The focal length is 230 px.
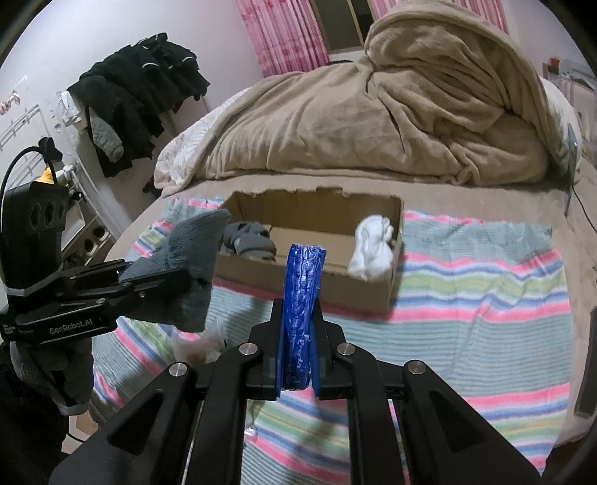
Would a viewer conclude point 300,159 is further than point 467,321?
Yes

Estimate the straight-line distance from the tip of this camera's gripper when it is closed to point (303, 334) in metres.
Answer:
0.03

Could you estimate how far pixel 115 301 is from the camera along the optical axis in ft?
0.35

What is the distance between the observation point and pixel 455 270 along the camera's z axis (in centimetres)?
22.9

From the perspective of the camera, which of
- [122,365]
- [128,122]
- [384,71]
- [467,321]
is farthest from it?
[128,122]

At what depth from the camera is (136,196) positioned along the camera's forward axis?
1.54 m

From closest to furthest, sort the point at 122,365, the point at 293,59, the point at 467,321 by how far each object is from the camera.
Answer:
the point at 467,321, the point at 122,365, the point at 293,59

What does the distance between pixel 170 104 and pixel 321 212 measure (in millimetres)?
1729

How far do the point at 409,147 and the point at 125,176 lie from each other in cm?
188.8

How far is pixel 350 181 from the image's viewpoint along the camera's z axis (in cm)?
46.3

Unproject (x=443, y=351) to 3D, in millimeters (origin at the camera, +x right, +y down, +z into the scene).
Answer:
(134, 97, 160)

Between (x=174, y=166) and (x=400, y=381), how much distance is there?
2.992 feet

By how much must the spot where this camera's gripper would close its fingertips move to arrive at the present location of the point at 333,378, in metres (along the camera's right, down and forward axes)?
(0.012, 0.009, -0.061)

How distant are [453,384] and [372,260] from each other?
0.15 metres

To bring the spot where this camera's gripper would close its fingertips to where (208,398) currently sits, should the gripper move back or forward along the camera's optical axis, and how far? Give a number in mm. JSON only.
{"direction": "back", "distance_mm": 77}

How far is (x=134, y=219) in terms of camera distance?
60.94 inches

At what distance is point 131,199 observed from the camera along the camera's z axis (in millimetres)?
1496

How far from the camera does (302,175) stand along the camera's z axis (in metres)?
0.53

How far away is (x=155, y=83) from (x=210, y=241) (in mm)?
1769

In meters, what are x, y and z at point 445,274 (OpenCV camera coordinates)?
(0.178, 0.036, 0.229)

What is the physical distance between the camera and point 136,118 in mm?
971

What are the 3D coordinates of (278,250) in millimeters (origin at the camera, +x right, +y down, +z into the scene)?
(-24, 8, 330)

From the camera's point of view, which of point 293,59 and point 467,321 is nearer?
point 467,321

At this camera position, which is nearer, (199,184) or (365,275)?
(365,275)

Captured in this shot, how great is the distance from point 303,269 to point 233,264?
0.545 ft

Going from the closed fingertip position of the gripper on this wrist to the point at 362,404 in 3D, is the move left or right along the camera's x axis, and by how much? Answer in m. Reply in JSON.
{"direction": "right", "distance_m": 0.018}

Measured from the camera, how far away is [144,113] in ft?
3.67
